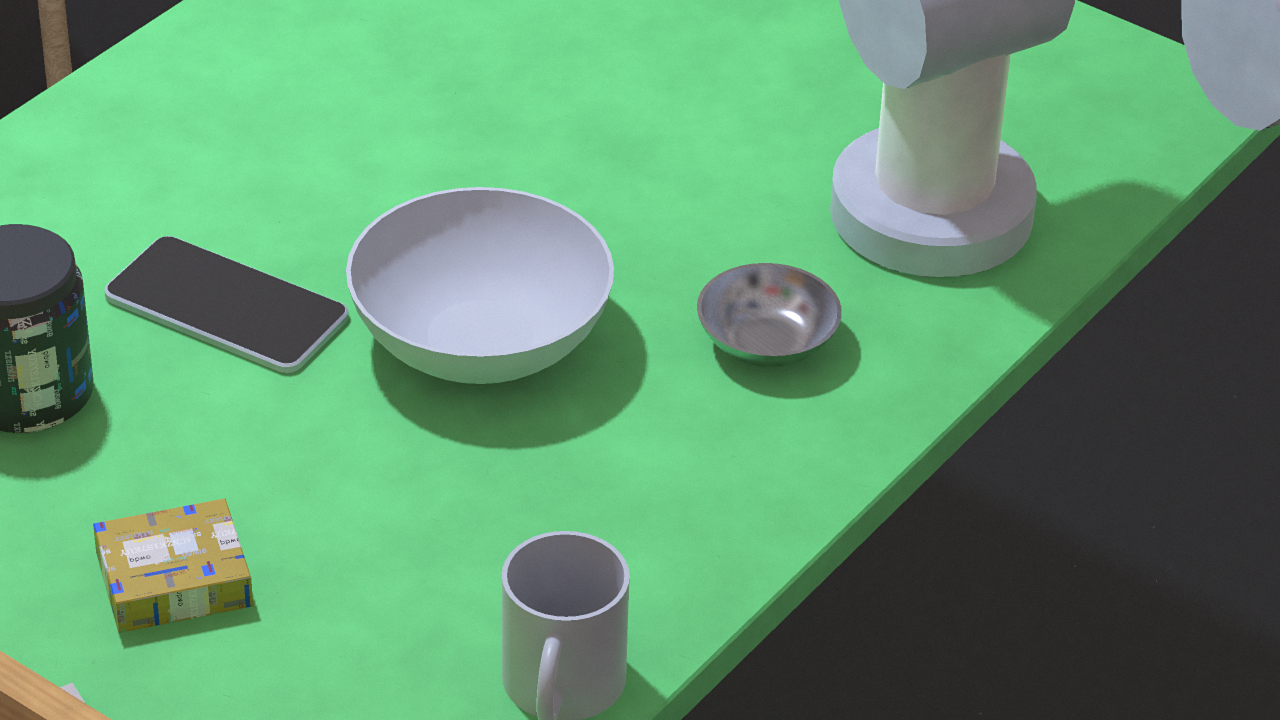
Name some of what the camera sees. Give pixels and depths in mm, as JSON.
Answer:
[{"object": "bowl", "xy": [480, 282], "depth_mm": 2291}]

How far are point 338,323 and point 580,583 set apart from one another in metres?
0.329

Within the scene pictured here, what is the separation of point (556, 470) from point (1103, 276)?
1.402 ft

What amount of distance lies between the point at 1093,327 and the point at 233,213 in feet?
4.936

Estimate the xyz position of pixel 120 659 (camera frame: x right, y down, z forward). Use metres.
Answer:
(-0.312, 0.180, 2.024)

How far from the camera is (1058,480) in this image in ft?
11.336

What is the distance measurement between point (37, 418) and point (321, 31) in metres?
0.481

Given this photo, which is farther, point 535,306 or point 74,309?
point 535,306

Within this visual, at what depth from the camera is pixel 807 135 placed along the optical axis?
8.002ft

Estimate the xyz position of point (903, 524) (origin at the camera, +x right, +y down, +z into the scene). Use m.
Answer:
(0.266, 0.166, 3.400)

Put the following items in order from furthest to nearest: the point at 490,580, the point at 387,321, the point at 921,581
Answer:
the point at 921,581, the point at 387,321, the point at 490,580

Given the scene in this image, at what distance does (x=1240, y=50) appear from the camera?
203.7 centimetres

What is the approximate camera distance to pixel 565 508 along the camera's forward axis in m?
2.135

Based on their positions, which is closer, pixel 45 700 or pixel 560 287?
pixel 45 700

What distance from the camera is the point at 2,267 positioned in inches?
83.73

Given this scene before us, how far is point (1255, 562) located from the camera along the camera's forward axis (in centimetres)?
337.1

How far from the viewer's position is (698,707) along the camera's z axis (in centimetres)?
320.1

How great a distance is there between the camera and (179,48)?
2.500 meters
